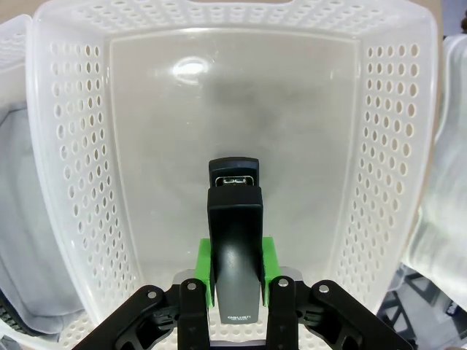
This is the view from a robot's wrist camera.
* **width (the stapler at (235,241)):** 2.5 cm
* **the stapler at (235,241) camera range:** 12.6 cm
